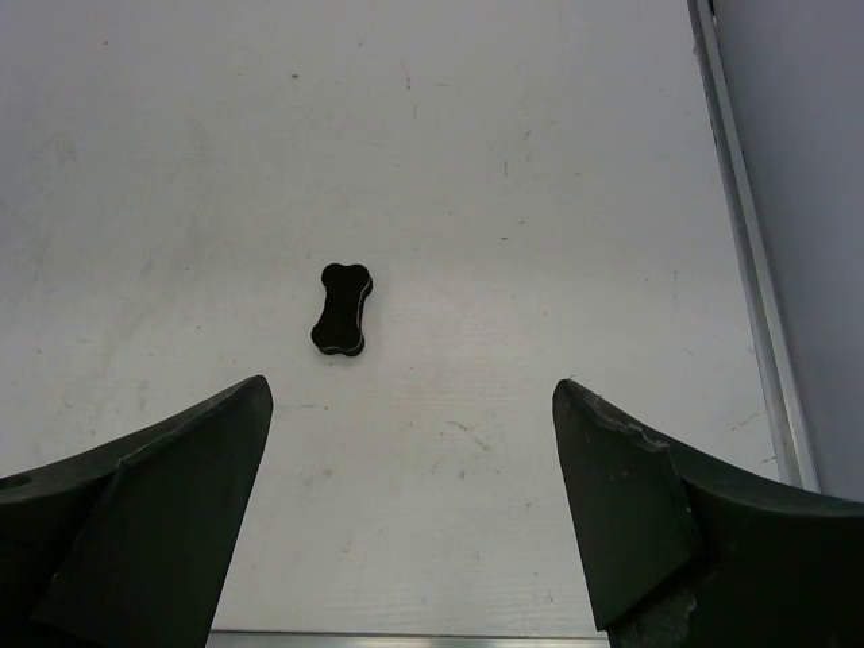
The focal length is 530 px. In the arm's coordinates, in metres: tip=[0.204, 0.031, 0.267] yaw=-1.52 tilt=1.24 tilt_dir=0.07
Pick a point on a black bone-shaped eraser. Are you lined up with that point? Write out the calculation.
Black bone-shaped eraser: pixel (338, 334)
Spot straight below the gripper: (444, 473)
Error right in the picture ≈ -0.081 m
Error up in the picture ≈ 0.102 m
Picture right, in the arm's axes = (cos(yaw), sin(yaw)) = (cos(-1.52), sin(-1.52)) = (0.051, -0.999)
Picture up, in the arm's axes = (-sin(yaw), cos(yaw)) = (0.999, 0.051)
Move = error right · picture right + error up · picture up = -0.081 · (0.051, -0.999) + 0.102 · (0.999, 0.051) = (0.098, 0.086) m
Target = tip + move = (0.204, 0.031) + (0.098, 0.086) = (0.302, 0.117) m
Distance to move = √(0.098² + 0.086²) = 0.130 m
Lined up (within 0.02 m)? 0.130 ≥ 0.02, so no
